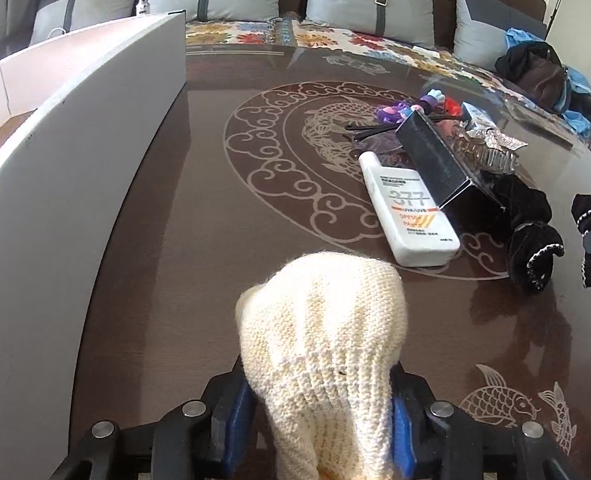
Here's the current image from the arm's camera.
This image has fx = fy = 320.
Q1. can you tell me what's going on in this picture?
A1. a gripper is at a dark brown decorated table with a cream knitted item in its jaws and a pile of small things further back, with cushions behind.

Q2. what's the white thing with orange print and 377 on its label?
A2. a white plastic bottle

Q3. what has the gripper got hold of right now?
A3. it has a cream knitted glove between its jaws.

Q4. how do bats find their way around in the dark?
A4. most bats make high-pitched sounds and listen for the echoes.

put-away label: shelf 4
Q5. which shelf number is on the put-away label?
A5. shelf 4

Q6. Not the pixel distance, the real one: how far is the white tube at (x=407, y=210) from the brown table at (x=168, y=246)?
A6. around 16 cm

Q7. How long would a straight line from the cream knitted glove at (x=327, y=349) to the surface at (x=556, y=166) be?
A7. around 52 cm

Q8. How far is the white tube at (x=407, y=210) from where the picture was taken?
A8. around 21 cm

